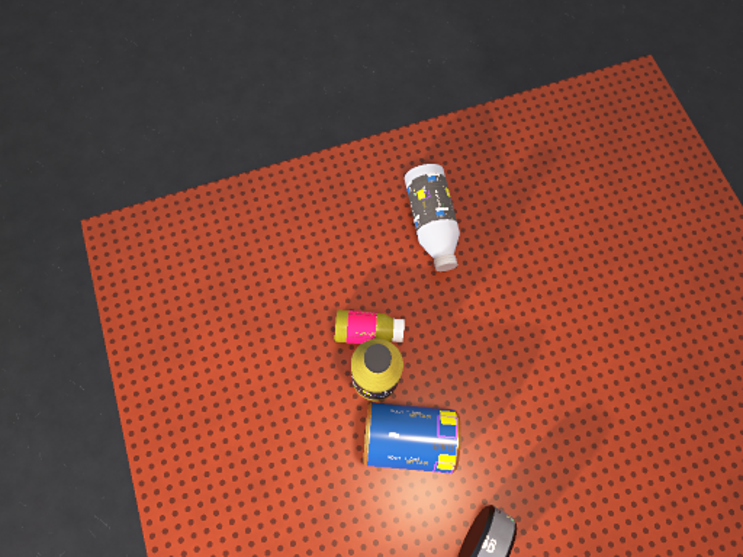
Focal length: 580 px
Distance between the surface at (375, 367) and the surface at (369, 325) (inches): 4.7
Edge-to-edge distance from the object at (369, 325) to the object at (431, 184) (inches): 3.2
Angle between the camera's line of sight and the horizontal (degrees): 71
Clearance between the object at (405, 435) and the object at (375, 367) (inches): 0.3
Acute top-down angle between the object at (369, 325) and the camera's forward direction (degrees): 88
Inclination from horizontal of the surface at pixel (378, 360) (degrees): 1
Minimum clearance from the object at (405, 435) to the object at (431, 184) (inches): 7.2
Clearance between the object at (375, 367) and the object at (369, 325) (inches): 0.3
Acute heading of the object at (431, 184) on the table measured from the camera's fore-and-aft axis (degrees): 13
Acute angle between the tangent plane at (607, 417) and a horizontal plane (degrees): 0
